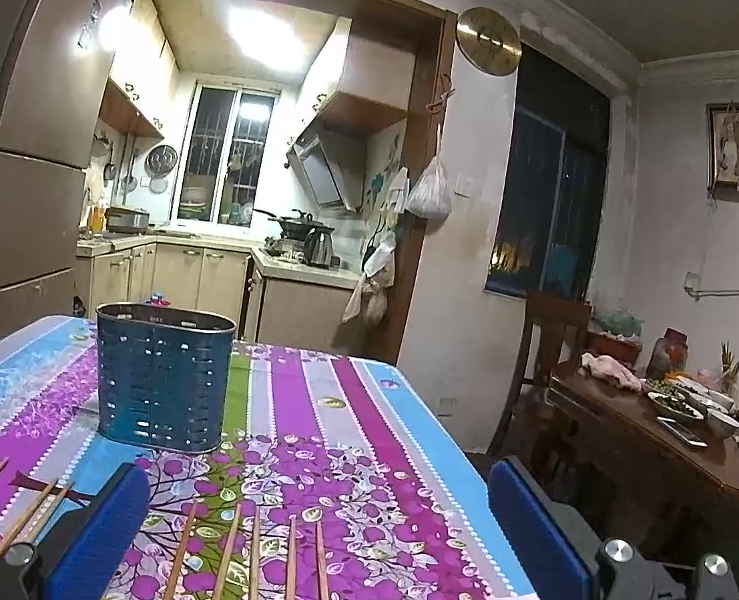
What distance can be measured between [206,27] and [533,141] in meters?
2.198

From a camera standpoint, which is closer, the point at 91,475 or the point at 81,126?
the point at 91,475

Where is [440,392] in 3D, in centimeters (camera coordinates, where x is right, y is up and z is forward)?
(33.1, -41.6, 183.8)

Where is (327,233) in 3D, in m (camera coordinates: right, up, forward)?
(-0.228, 0.370, 2.262)

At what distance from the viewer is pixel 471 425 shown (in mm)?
1954

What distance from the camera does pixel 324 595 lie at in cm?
24.1

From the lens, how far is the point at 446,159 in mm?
1635

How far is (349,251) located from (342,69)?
117.1 centimetres

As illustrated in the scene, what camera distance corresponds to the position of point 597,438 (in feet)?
2.981

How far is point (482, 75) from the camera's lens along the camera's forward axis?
5.327ft

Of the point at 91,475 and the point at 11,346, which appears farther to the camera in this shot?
the point at 11,346

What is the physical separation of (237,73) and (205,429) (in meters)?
3.619

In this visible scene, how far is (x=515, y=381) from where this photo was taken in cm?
192.6

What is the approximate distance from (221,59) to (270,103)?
721mm

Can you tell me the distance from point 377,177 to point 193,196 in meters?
1.976

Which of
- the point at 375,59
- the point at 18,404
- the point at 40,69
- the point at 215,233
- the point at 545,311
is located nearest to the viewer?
the point at 18,404

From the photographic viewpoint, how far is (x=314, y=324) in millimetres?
1892

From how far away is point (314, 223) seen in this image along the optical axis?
2.441m

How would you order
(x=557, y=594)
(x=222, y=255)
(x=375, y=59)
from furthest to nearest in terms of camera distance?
1. (x=222, y=255)
2. (x=375, y=59)
3. (x=557, y=594)

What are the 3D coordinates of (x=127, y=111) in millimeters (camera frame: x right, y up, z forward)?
(-1528, 1316, 2155)

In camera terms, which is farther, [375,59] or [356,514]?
[375,59]

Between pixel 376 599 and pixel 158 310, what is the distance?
37.1cm

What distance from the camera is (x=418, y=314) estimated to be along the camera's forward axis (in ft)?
5.643
